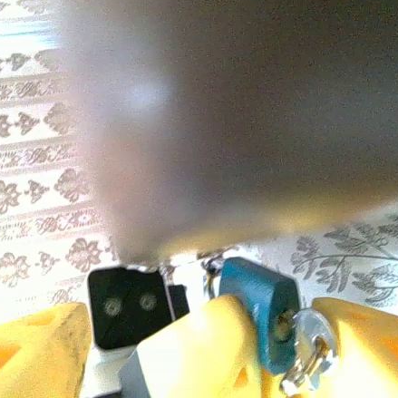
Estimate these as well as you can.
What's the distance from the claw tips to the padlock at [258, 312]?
1.6 cm.

